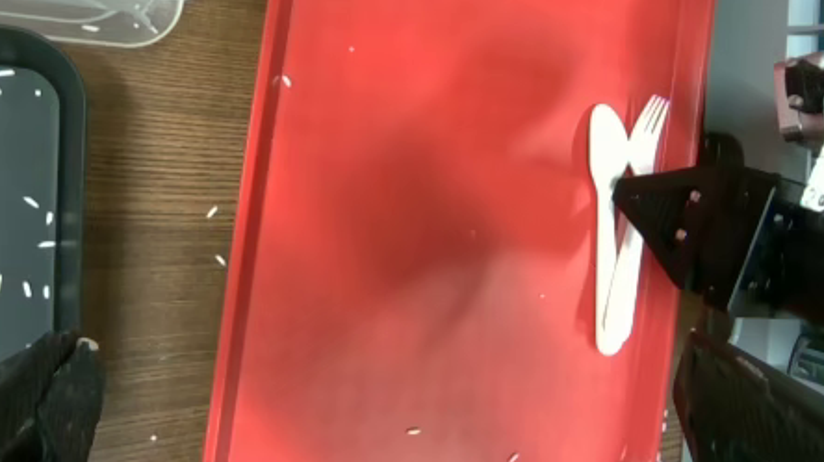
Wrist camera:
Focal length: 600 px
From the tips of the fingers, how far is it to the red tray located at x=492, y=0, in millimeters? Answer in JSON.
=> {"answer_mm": 276}
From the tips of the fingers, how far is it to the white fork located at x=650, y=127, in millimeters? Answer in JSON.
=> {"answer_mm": 345}
